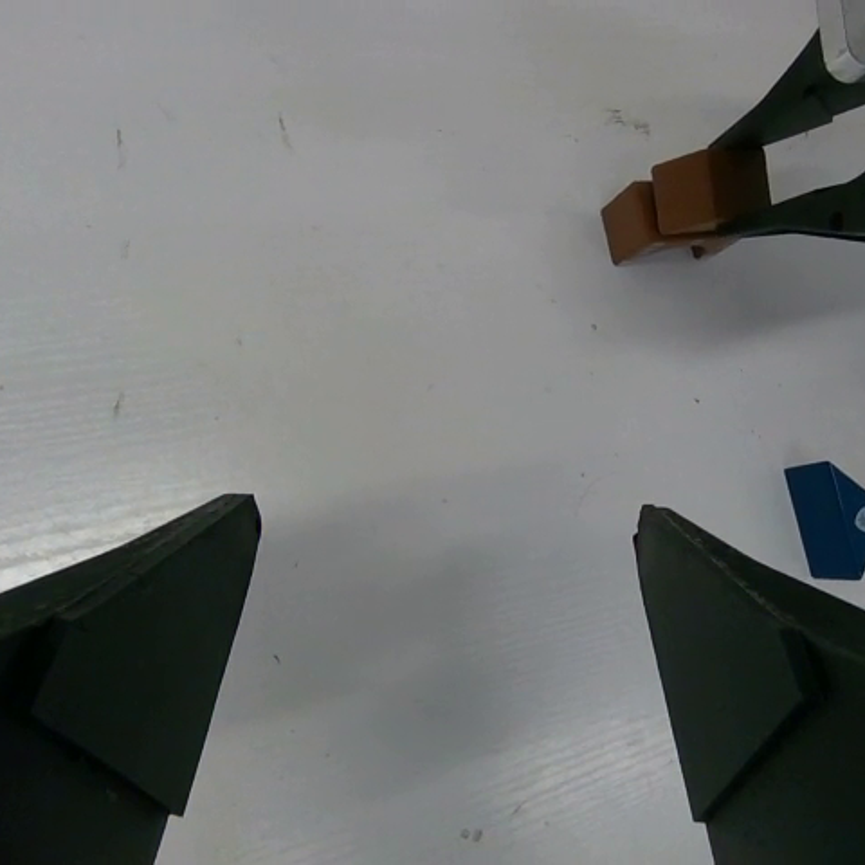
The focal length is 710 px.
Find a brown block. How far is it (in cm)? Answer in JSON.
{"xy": [709, 188], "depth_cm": 29.5}
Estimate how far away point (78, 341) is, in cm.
25.6
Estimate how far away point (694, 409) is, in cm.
34.4
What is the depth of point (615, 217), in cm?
33.5
